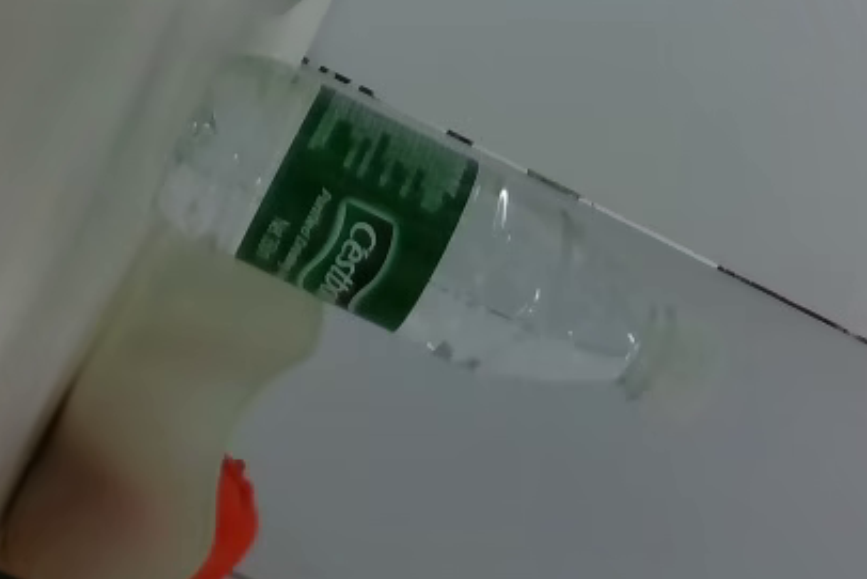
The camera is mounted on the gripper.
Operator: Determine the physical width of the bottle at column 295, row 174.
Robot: approximately 5.9 cm
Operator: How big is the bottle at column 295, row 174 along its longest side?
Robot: approximately 15.7 cm
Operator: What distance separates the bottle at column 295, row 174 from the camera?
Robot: approximately 36.3 cm
